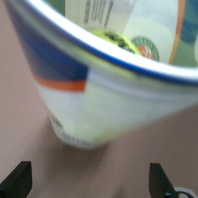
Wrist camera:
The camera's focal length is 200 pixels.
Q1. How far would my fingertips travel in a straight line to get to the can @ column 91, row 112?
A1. Approx. 10.1 centimeters.

